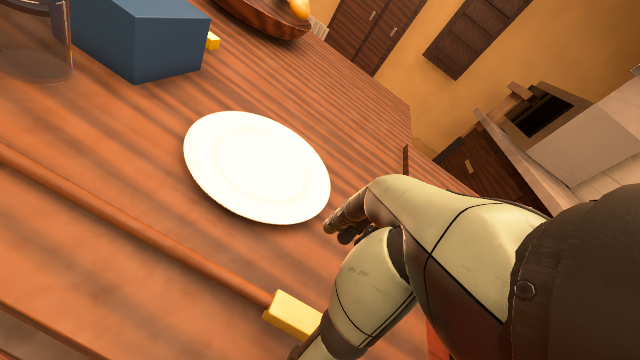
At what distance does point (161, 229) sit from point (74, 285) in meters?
0.080

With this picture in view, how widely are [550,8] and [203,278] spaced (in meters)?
3.717

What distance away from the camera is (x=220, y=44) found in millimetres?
644

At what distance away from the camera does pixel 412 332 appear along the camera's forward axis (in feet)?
1.166

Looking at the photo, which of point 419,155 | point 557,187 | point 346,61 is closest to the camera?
point 419,155

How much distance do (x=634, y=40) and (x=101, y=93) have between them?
4.151 metres

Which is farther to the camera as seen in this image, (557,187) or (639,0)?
(639,0)

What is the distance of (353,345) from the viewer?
0.304ft

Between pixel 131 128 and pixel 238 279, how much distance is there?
0.873 ft

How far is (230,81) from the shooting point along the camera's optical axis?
549mm

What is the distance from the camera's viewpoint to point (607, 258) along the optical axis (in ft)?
0.110

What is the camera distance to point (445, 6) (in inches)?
101.77

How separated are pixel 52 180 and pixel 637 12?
414.0 centimetres

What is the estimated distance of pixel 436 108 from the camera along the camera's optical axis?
3.155 meters

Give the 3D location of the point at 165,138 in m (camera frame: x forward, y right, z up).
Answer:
(0.353, -0.232, 0.062)

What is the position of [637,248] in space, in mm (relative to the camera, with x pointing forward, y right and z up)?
(32, 43, -9)

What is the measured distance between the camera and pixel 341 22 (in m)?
2.827

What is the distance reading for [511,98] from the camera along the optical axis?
242.1cm

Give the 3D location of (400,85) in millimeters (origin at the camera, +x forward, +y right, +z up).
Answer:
(3129, 1069, 1255)

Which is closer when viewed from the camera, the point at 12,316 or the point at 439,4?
the point at 12,316

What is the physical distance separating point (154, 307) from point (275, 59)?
0.758 m

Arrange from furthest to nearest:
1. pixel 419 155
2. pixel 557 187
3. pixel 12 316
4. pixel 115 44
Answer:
pixel 557 187, pixel 419 155, pixel 115 44, pixel 12 316

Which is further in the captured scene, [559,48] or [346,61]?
[559,48]
